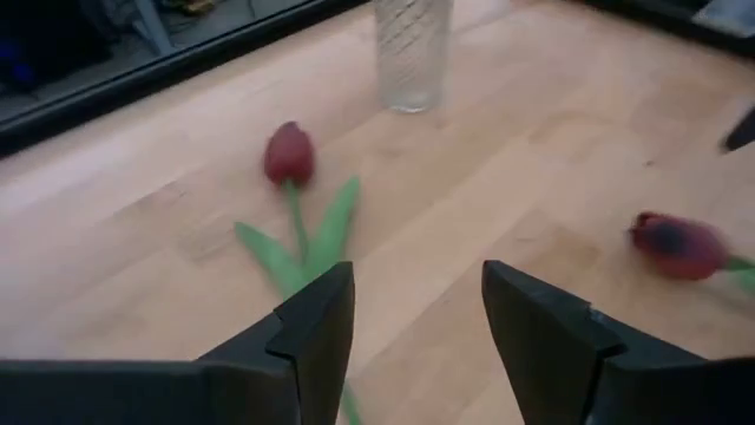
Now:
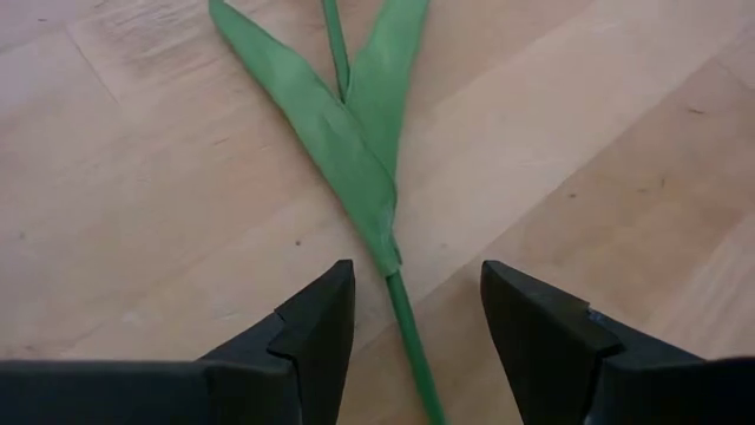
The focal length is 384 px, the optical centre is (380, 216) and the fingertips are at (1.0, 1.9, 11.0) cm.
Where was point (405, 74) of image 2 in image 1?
[337, 249]
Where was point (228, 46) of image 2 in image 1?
[245, 247]
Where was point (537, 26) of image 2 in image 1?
[421, 206]
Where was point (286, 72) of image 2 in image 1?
[276, 256]
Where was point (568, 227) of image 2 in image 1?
[444, 321]
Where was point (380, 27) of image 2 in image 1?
[325, 226]
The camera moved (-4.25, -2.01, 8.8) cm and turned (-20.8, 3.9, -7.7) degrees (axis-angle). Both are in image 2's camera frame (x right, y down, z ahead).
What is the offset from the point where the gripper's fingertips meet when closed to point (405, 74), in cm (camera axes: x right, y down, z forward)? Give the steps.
Same point in image 1: (337, 249)
Lens distortion: small
With the camera's turn undone = (337, 249) rotated by (20.8, -3.9, 7.7) degrees = (313, 98)
Disparity in x = 313 - 405 = -92 px
Pixels from centre = 313 - 380 = -67 px
Depth = (focal length * move right - pixels from centre * move ahead) / disparity = (384 * (-4.25) - (-67) * 8.8) / (-92) = (-1632 - (-589.6)) / (-92) = -1042.4 / (-92) = 11.3 cm
Right of the camera = (x - centre x) * depth / focal length = (405 - 380) * 11.3 / 384 = 0.7 cm
Down from the camera = (y - centre y) * depth / focal length = (74 - 216) * 11.3 / 384 = -4.2 cm
Offset = (right, down, depth) - fingertips = (0.7, -4.2, 11.3) - (1.0, 1.9, 11.0) = (-0.3, -6.1, 0.3) cm
Is that point where the fingertips would close? no
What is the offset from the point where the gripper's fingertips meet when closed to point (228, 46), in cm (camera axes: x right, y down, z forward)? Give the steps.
Same point in image 1: (245, 247)
Lens distortion: small, but the shift is too small to rely on once the turn is undone
Estimated depth ~ 12.5 cm
Right of the camera = (x - centre x) * depth / focal length = (228 - 380) * 12.5 / 384 = -4.9 cm
Down from the camera = (y - centre y) * depth / focal length = (46 - 216) * 12.5 / 384 = -5.5 cm
Offset = (right, down, depth) - fingertips = (-4.9, -5.5, 12.5) - (1.0, 1.9, 11.0) = (-5.9, -7.4, 1.5) cm
Is that point where the fingertips would close? no
